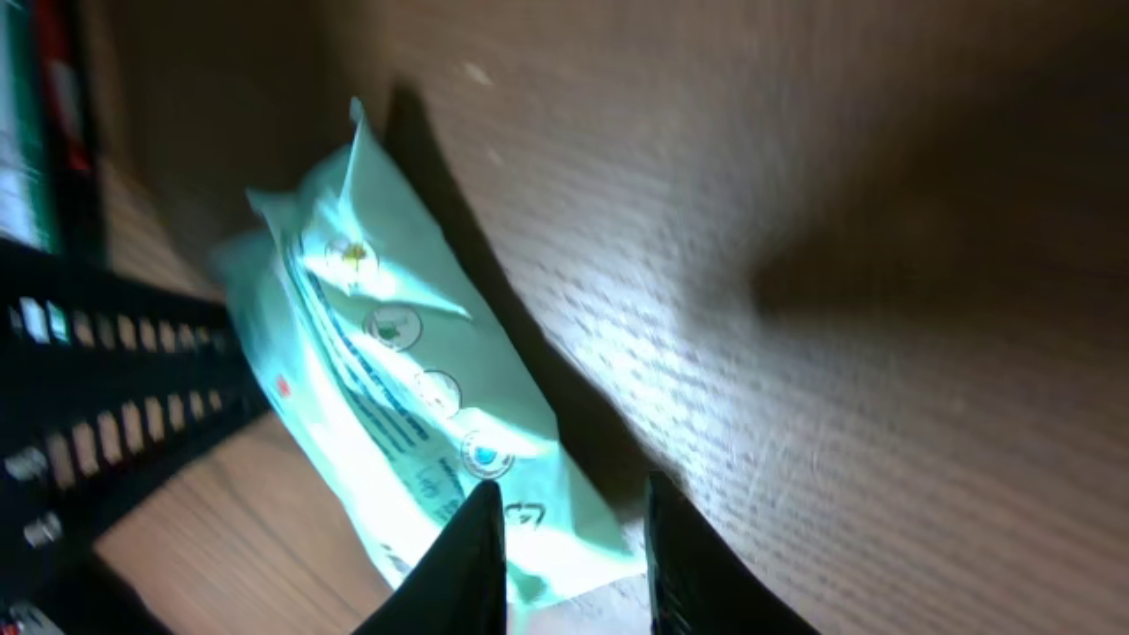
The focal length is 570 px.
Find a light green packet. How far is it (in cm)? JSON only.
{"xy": [401, 390], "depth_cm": 13.2}
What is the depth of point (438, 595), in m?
0.061
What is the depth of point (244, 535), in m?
0.241
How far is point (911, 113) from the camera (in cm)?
9.5
